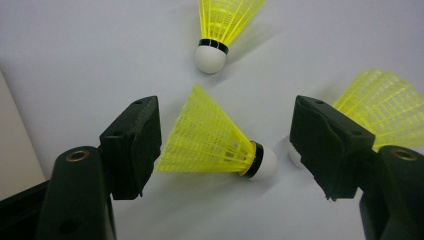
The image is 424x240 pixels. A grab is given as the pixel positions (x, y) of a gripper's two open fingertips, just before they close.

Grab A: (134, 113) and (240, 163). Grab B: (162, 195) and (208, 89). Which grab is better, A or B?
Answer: B

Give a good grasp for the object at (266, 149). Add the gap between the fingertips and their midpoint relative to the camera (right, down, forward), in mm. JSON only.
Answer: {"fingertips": [[139, 168], [247, 115]], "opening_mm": 82, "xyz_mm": [-11, 14, 148]}

